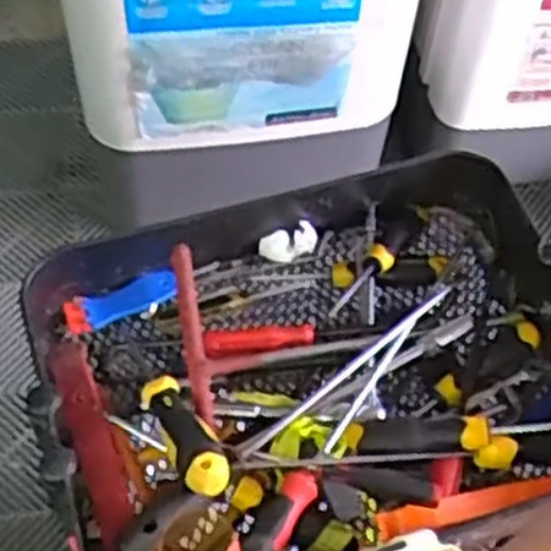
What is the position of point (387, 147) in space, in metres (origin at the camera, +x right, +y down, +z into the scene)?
(0.187, -0.214, 1.573)

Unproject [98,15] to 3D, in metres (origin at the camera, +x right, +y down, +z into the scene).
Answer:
(-0.226, -0.332, 1.187)

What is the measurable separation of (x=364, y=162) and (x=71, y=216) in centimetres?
55.0

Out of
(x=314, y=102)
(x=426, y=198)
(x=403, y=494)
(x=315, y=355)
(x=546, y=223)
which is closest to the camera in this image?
(x=403, y=494)

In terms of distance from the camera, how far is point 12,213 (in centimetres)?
171.2

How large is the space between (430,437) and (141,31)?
698 millimetres

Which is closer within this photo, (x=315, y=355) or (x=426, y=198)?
(x=315, y=355)

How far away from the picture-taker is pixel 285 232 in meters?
0.826

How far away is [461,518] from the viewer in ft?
2.281

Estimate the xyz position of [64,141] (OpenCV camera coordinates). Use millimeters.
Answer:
(-396, -251, 1761)

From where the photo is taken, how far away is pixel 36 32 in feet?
6.228

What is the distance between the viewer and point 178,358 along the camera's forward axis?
2.608 ft

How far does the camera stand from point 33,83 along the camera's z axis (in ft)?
6.059

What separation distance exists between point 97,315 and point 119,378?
0.188 ft

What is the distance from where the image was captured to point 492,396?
32.00 inches

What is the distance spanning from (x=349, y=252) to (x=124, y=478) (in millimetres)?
291

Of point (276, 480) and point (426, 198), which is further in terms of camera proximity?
point (426, 198)

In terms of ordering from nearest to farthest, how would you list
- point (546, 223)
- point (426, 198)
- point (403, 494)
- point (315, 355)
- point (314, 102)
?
point (403, 494) → point (315, 355) → point (426, 198) → point (314, 102) → point (546, 223)

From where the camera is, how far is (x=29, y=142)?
1.766 m

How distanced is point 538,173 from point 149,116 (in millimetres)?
770

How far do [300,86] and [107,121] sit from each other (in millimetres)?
289

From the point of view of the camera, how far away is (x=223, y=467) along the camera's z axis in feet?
2.186
